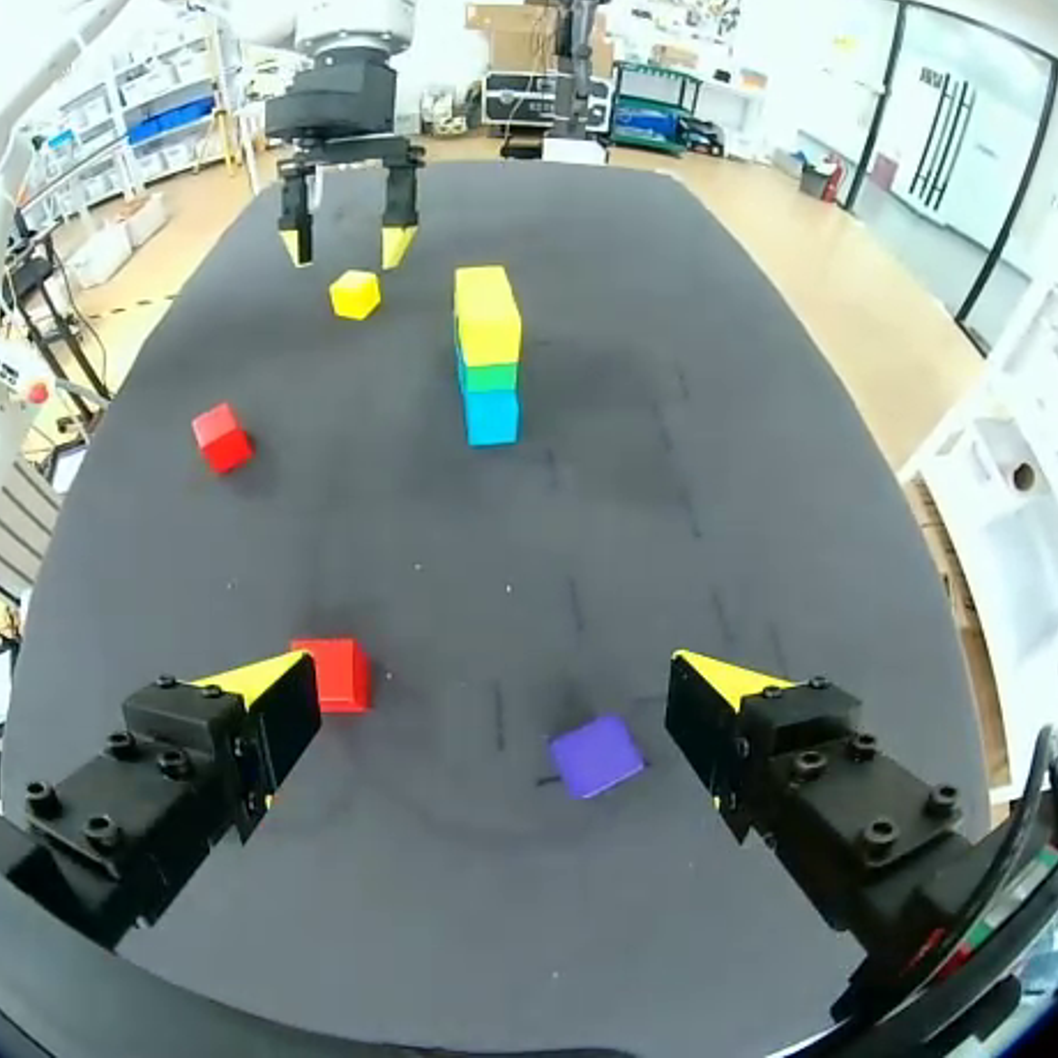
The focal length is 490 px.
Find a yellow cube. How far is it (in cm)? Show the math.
Pixel: (487, 319)
Opposite edges: (457, 318), (519, 313)
Size in pixels = √((519 - 457)² + (318 - 313)²) = 62 px
True size ≈ 3.3 cm
Depth = focal length · true size / size in pixels = 490 · 3.3 / 62 = 26.1 cm
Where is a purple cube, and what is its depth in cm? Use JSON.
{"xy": [595, 757], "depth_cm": 18.0}
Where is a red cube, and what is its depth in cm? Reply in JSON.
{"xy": [227, 446], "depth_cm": 27.9}
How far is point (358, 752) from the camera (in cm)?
20.2
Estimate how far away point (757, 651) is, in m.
0.238
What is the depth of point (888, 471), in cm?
31.9
